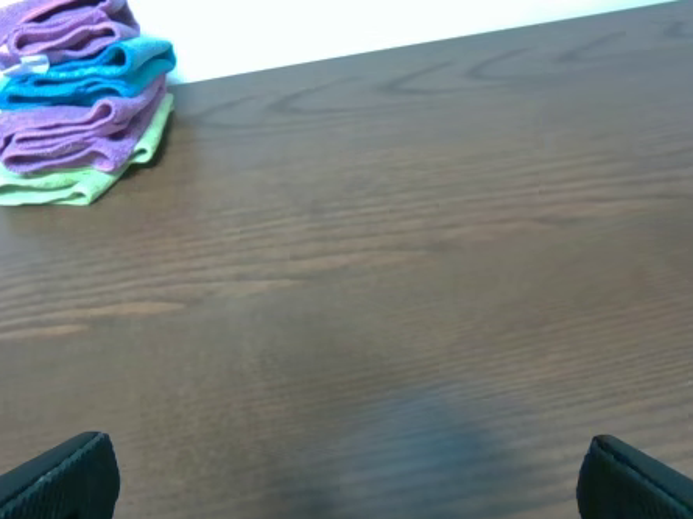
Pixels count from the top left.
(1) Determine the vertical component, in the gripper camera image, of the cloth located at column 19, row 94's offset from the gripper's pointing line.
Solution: Up by 3 centimetres
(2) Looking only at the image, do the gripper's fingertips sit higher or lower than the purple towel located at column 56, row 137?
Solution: Lower
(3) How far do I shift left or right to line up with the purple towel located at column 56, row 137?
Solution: Left by 23 centimetres
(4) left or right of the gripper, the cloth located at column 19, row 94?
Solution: Left
